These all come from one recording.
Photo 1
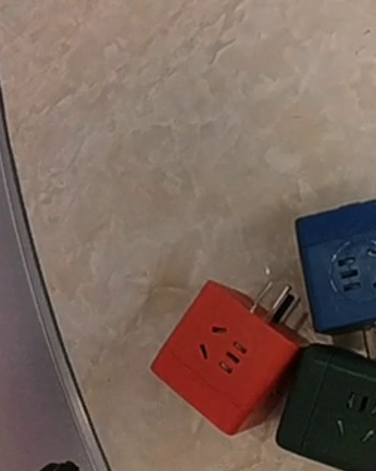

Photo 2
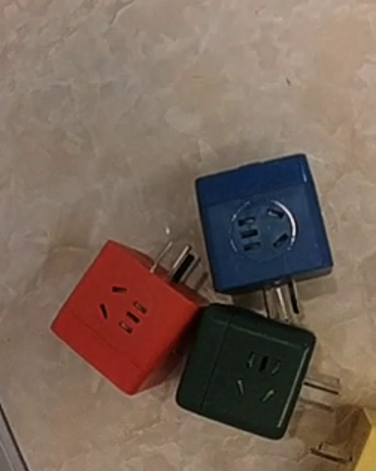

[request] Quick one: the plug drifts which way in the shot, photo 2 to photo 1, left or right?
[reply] right
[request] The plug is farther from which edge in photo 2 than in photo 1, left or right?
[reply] right
